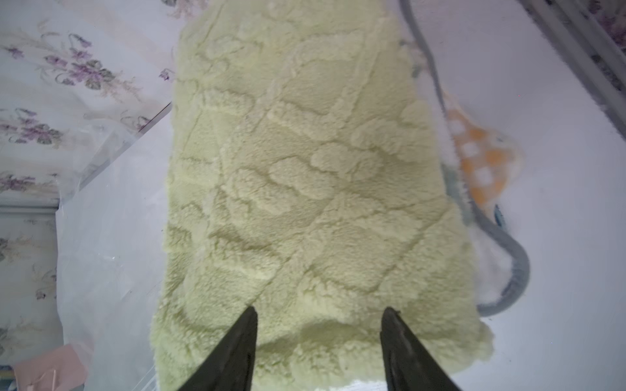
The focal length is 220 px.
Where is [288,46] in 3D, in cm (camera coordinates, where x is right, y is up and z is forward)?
(-2.3, 12.2, 19.4)

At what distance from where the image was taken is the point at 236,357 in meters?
0.068

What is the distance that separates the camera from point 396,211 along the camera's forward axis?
0.144 meters

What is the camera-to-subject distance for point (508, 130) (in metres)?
0.244

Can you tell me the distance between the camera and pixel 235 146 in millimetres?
199

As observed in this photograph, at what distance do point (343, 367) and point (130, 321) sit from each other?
1.777 ft

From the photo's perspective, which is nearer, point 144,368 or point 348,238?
point 348,238

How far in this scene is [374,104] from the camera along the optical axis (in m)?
0.163

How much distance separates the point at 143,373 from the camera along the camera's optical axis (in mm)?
430

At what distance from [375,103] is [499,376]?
0.289 meters

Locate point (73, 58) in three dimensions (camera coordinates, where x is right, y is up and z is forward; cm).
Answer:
(-42.4, 22.2, 38.6)

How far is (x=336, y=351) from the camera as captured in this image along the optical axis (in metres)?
0.137

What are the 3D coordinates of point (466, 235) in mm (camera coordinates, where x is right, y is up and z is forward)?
(89, -22, 129)

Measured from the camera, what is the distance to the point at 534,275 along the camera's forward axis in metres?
0.225

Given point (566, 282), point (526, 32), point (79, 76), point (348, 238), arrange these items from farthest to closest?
point (79, 76) → point (526, 32) → point (566, 282) → point (348, 238)

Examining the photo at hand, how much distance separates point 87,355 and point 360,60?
0.788 m

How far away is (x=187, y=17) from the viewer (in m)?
0.387

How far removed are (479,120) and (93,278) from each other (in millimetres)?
830

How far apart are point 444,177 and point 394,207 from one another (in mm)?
36

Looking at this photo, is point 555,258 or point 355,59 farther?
point 555,258

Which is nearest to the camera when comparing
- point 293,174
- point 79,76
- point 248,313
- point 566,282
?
point 248,313

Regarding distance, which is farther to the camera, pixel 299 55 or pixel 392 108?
pixel 299 55

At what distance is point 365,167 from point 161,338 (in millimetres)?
196
